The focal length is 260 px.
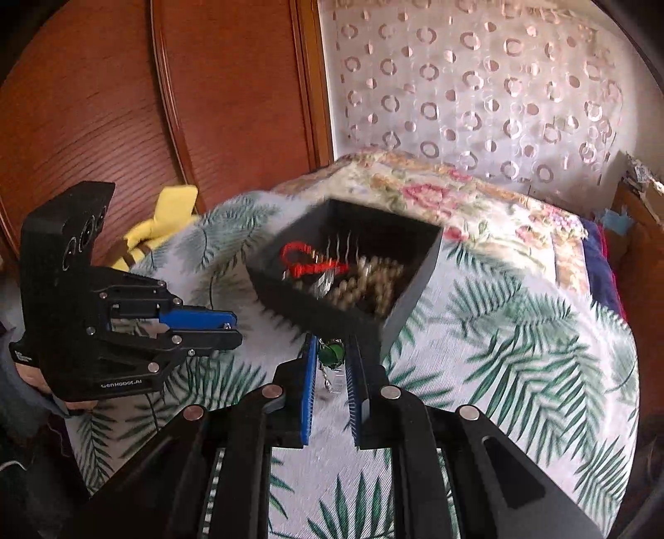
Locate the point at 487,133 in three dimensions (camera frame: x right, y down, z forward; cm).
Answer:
(112.3, -104.6, 135.1)

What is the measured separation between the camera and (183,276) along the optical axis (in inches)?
11.45

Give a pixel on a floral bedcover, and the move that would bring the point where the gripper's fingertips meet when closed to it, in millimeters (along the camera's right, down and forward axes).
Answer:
(477, 199), offset (644, -390, 824)

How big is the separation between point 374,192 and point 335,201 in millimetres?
817

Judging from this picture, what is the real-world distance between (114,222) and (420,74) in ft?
6.675

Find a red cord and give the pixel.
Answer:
(307, 261)

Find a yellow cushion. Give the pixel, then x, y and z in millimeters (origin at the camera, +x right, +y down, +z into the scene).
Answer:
[166,215], at (-418, -163, 539)

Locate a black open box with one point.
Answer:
(398, 290)

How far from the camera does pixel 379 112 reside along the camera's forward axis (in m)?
1.726

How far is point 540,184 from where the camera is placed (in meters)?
1.306

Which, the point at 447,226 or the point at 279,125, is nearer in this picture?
the point at 447,226

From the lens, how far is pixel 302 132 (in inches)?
45.61

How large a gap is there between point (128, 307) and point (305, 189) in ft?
2.992

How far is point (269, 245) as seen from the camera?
0.219 metres

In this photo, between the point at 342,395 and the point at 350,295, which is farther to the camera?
the point at 350,295

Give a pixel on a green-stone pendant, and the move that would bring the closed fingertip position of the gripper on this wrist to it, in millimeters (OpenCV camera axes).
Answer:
(330,352), offset (-1, 0, -5)

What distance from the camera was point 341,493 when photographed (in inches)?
4.62

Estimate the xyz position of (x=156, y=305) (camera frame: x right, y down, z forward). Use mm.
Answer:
(-130, 19, 158)

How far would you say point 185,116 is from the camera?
2.131 ft

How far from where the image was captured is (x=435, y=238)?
0.214 metres

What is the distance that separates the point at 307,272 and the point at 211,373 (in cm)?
12.0

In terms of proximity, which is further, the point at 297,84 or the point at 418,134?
the point at 418,134
